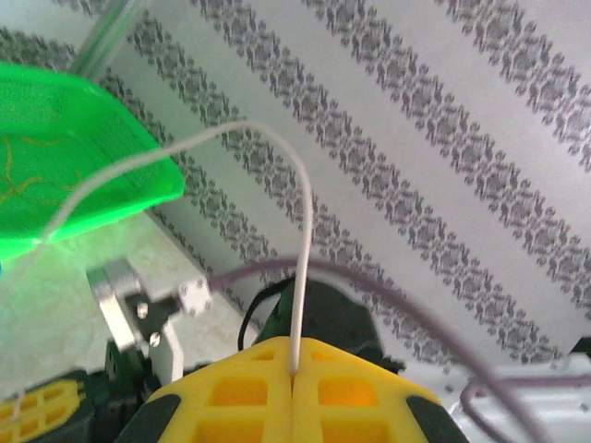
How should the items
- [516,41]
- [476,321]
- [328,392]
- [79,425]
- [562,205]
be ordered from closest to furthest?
[328,392] < [79,425] < [516,41] < [562,205] < [476,321]

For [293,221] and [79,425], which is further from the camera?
[293,221]

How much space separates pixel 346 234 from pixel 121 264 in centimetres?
49.6

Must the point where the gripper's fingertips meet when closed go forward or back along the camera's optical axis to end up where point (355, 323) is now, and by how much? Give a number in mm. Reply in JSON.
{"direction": "forward", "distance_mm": 127}

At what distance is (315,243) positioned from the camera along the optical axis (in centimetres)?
67.9

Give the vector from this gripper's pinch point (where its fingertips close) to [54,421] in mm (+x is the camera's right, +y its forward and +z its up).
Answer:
(-115, 80, -61)

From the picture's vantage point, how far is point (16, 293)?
40.4cm

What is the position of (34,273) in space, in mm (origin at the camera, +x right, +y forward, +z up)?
(-309, 436, -60)

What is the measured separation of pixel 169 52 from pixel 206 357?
536 mm

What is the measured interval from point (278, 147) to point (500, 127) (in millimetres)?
356

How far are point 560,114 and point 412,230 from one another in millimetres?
271

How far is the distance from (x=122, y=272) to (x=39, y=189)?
42.3 centimetres

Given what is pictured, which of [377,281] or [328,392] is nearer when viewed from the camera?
[328,392]

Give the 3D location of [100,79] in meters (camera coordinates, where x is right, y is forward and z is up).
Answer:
(-0.372, 0.707, 0.285)

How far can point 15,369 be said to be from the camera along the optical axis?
0.358 meters

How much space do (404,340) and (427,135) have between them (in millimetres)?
371

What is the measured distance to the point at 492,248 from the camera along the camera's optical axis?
23.57 inches

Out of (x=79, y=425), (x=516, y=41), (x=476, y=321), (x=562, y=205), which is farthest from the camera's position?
(x=476, y=321)

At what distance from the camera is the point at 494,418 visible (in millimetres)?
268

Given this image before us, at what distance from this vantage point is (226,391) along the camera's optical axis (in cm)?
7.2

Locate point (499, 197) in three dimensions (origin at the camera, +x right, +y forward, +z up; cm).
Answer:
(33.5, 57.6, 4.2)

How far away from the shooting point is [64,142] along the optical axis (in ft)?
2.007

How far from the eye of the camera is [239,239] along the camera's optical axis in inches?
28.17

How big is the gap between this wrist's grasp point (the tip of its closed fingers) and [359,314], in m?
0.145

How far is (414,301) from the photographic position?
2.158 feet

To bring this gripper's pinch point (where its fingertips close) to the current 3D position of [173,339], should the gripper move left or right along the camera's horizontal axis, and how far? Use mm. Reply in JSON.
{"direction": "left", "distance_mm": 64}

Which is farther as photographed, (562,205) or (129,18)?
(129,18)
